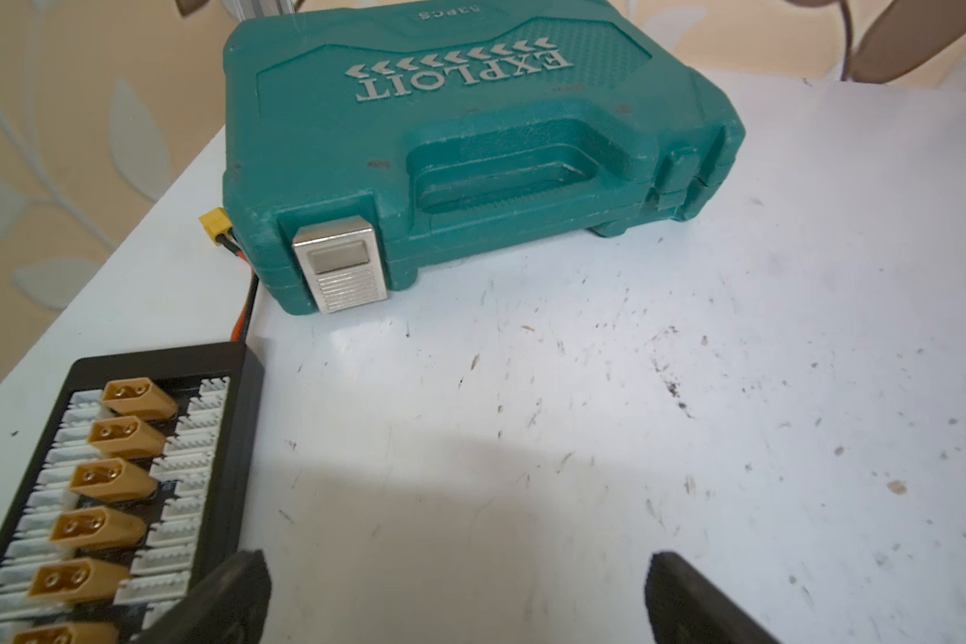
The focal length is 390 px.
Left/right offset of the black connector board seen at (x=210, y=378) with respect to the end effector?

Left by 9.6 cm

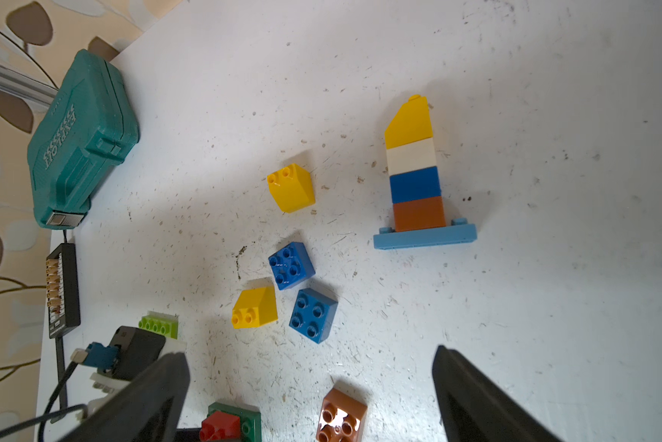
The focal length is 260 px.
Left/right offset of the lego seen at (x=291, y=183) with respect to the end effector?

Left by 1.5 cm

